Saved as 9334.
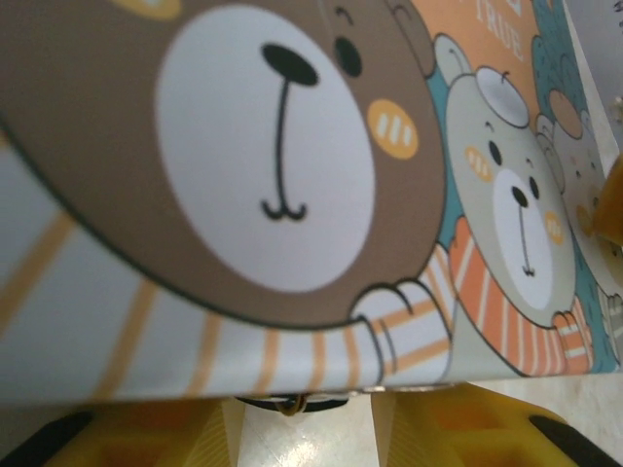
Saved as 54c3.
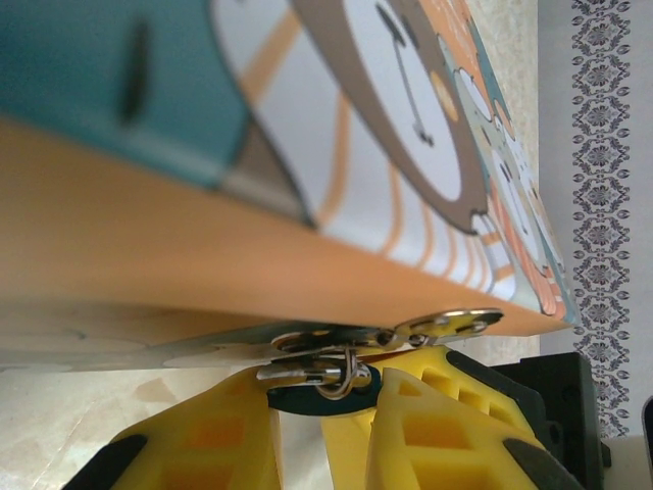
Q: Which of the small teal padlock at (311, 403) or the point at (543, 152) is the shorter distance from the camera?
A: small teal padlock at (311, 403)
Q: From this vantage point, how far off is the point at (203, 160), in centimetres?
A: 3.0
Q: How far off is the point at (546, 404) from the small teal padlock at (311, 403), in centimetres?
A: 11.3
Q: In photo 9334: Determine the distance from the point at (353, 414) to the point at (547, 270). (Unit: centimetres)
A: 8.4
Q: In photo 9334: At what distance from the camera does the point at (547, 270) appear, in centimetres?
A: 6.4
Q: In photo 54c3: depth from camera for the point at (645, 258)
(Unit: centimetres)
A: 56.8
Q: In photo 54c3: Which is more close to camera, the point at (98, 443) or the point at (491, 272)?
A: point at (491, 272)
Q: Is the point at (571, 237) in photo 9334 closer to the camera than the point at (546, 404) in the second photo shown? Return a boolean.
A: True
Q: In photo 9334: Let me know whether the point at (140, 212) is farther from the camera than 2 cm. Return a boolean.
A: True
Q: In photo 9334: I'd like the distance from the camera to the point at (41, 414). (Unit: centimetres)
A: 7.6
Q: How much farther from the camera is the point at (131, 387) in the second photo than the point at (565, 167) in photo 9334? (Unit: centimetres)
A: 4.2
